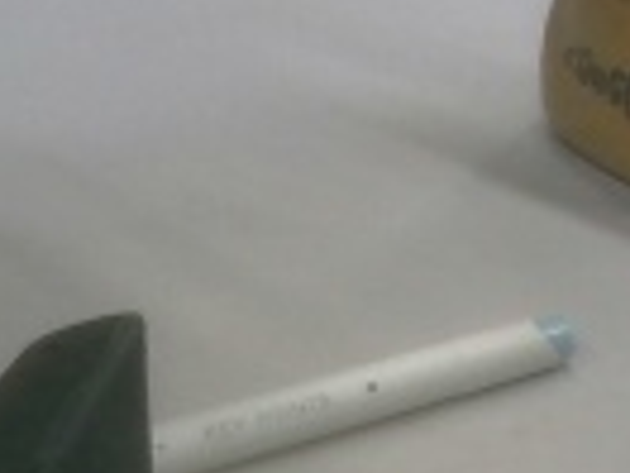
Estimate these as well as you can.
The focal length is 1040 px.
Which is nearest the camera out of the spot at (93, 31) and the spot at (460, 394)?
The spot at (460, 394).
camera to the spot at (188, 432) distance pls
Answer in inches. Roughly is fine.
Approximately 9 inches.
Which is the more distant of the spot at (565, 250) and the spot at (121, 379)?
The spot at (565, 250).
